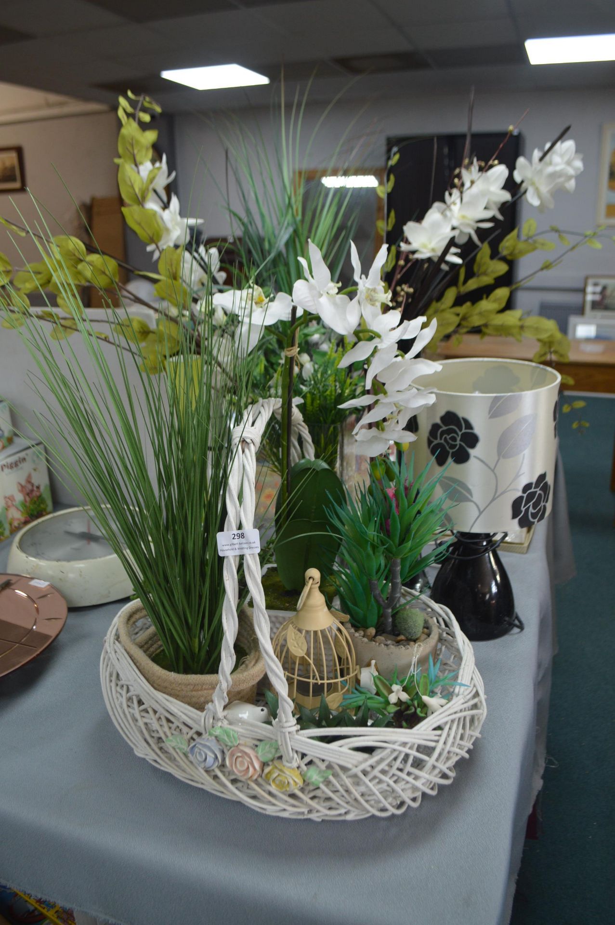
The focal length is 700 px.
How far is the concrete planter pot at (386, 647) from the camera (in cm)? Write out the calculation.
Edge pixels: (345, 626), (438, 626)
Real size ≈ 9.8 cm
Apparent size = 438 - 345 = 93 px
Distance = focal length × real size / apparent size = 700 × 9.8 / 93 = 73.8 cm
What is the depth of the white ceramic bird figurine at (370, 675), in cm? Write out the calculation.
Edge pixels: (373, 659), (370, 693)
Real size ≈ 3.4 cm
Apparent size = √((373 - 370)² + (693 - 659)²) = 34 px
Distance = focal length × real size / apparent size = 700 × 3.4 / 34 = 70.0 cm
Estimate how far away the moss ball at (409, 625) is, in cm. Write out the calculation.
Edge pixels: (409, 606), (409, 640)
Real size ≈ 3.7 cm
Apparent size = 640 - 606 = 34 px
Distance = focal length × real size / apparent size = 700 × 3.7 / 34 = 76.2 cm
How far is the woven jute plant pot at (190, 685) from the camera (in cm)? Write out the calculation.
Edge pixels: (119, 642), (258, 642)
Real size ≈ 13.6 cm
Apparent size = 258 - 119 = 139 px
Distance = focal length × real size / apparent size = 700 × 13.6 / 139 = 68.5 cm
